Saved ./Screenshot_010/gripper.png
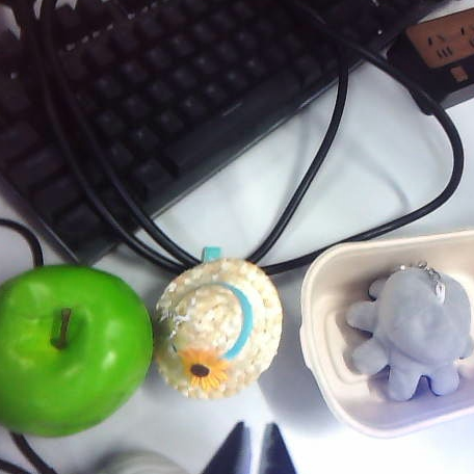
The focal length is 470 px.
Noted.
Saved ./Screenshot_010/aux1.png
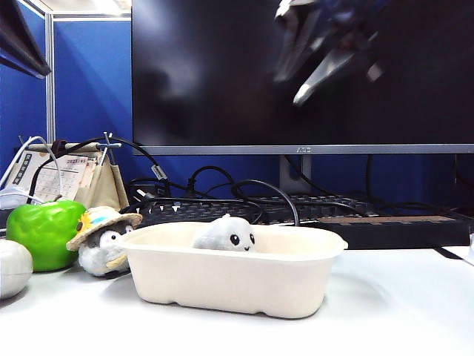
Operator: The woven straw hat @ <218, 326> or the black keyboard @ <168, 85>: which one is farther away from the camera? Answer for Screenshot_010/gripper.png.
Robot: the black keyboard
